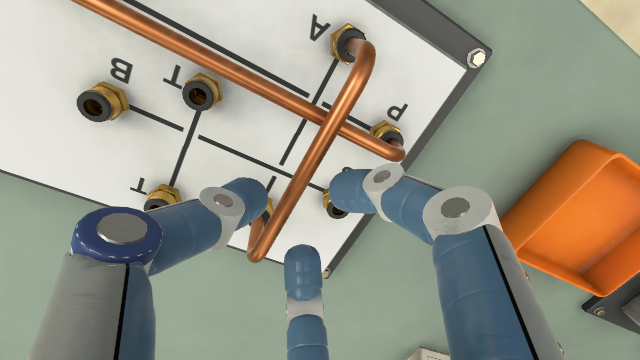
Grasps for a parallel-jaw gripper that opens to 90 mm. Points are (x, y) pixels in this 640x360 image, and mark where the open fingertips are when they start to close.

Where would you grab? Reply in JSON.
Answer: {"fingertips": [[179, 57], [230, 119]]}

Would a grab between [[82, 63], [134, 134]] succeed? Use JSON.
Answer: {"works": true}

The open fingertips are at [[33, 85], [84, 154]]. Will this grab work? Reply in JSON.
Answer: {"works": false, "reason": "misses"}

